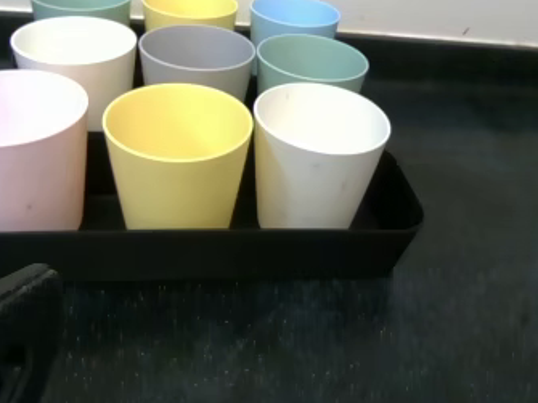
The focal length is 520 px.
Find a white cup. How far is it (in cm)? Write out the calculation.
Pixel: (320, 124)
Edge pixels: (321, 85), (321, 227)
Span in pixels = 227 - 85 = 142 px
Real span ≈ 8.3 cm
Distance = focal length * real span / span in pixels = 520 * 8.3 / 142 = 30.4 cm
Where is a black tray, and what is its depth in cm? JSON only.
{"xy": [95, 252], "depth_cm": 25.9}
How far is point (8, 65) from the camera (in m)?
0.466
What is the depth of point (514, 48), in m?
0.541
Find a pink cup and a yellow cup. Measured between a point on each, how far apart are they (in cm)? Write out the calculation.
Pink cup: at (2, 119), depth ≈ 27.5 cm
Yellow cup: at (177, 124), depth ≈ 29.8 cm
Difference in the image plane ≈ 8.9 cm
Depth difference = 29.8 - 27.5 = 2.3 cm
Distance = sqrt(difference in the image plane^2 + depth difference^2) = sqrt(8.9^2 + 2.3^2) = 9.2 cm
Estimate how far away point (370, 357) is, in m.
0.261
